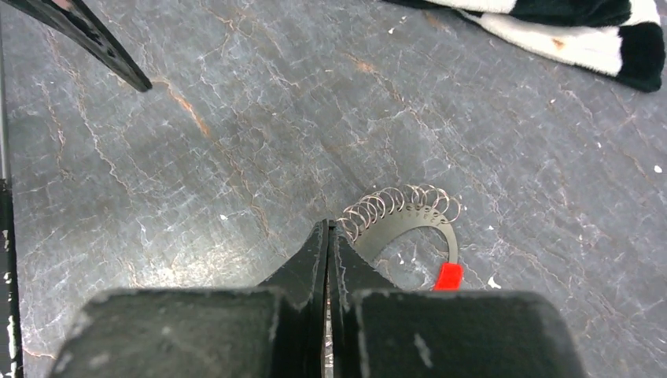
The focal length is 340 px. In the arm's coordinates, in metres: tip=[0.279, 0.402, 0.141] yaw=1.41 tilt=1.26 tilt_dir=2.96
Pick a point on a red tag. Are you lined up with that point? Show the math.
Red tag: pixel (450, 277)
Spot straight below the gripper: (319, 271)
Error right in the image ≈ 0.104 m
Error up in the image ≈ -0.005 m
Image right, in the arm's axes = (cos(yaw), sin(yaw)) = (cos(1.41), sin(1.41)) = (0.160, 0.987)
Image up, in the arm's axes = (-sin(yaw), cos(yaw)) = (-0.987, 0.160)
Move = error right × image right + error up × image up = 0.104 × (0.160, 0.987) + (-0.005) × (-0.987, 0.160) = (0.022, 0.102) m
Target = tip + move = (0.279, 0.402) + (0.022, 0.102) = (0.301, 0.504) m
Distance to move = √(0.022² + 0.102²) = 0.104 m
Lined up (within 0.02 m)? 0.104 ≥ 0.02, so no
